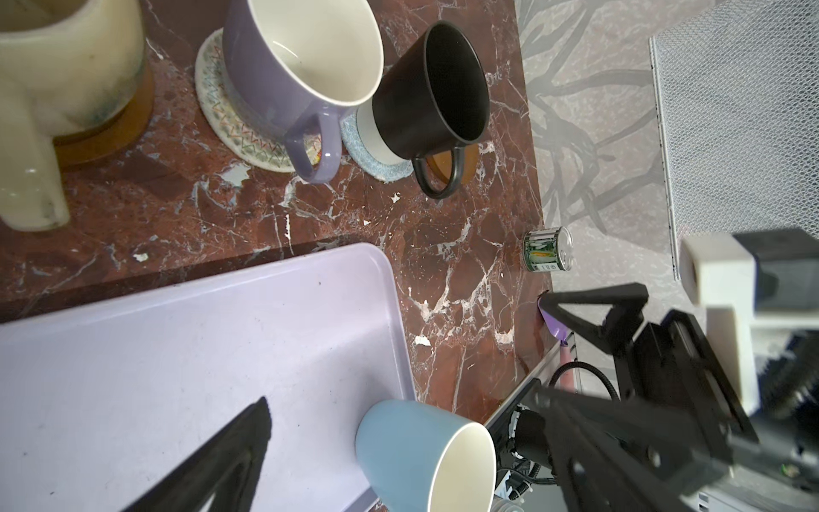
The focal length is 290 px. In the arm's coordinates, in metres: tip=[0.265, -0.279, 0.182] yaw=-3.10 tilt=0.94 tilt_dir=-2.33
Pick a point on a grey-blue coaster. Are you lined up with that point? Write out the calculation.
Grey-blue coaster: at (359, 146)
Spot straight below the gripper: (251, 351)
Error right in the image ≈ 0.085 m
Error up in the image ≈ 0.176 m
Image right, in the arm's axes = (cos(yaw), sin(yaw)) = (cos(-3.10), sin(-3.10)) = (-0.999, -0.042)
Image up, in the arm's axes = (-sin(yaw), cos(yaw)) = (0.042, -0.999)
Move = error right · image right + error up · image up = 0.085 · (-0.999, -0.042) + 0.176 · (0.042, -0.999) = (-0.078, -0.179) m
New position = tip + move = (0.265, -0.279) + (-0.078, -0.179) = (0.187, -0.458) m
Length of the move = √((-0.078)² + (-0.179)²) = 0.195 m
Lined up (within 0.02 m)? 0.195 ≥ 0.02, so no
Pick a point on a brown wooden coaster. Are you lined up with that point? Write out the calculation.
Brown wooden coaster: at (128, 120)
Spot straight below the gripper: (251, 351)
Error right in the image ≈ -0.078 m
Error up in the image ≈ 0.133 m
Image right, in the arm's axes = (cos(yaw), sin(yaw)) = (cos(-3.10), sin(-3.10)) = (-0.999, -0.042)
Image up, in the arm's axes = (-sin(yaw), cos(yaw)) = (0.042, -0.999)
Move = error right · image right + error up · image up = -0.078 · (-0.999, -0.042) + 0.133 · (0.042, -0.999) = (0.084, -0.130) m
New position = tip + move = (0.265, -0.279) + (0.084, -0.130) = (0.349, -0.409) m
Length of the move = √(0.084² + (-0.130)²) = 0.155 m
Lined up (within 0.02 m)? 0.155 ≥ 0.02, so no
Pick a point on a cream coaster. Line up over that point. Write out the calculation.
Cream coaster: at (212, 103)
Spot straight below the gripper: (251, 351)
Error right in the image ≈ -0.037 m
Error up in the image ≈ 0.164 m
Image right, in the arm's axes = (cos(yaw), sin(yaw)) = (cos(-3.10), sin(-3.10)) = (-0.999, -0.042)
Image up, in the arm's axes = (-sin(yaw), cos(yaw)) = (0.042, -0.999)
Move = error right · image right + error up · image up = -0.037 · (-0.999, -0.042) + 0.164 · (0.042, -0.999) = (0.044, -0.162) m
New position = tip + move = (0.265, -0.279) + (0.044, -0.162) = (0.309, -0.441) m
Length of the move = √(0.044² + (-0.162)²) = 0.168 m
Lined up already (within 0.02 m)? 0.168 ≥ 0.02, so no
